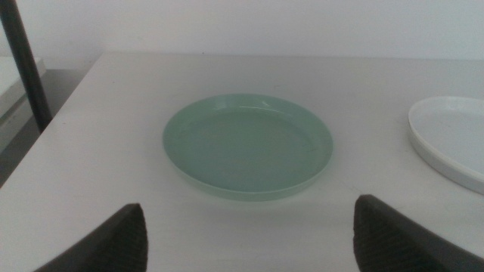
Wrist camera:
- farther item, the point at column 158, row 216 vs the white bowl at column 453, row 140: the white bowl at column 453, row 140
- the point at column 260, row 34 camera depth: 59 cm
- camera-to-green bowl at column 249, row 146 distance: 38 cm
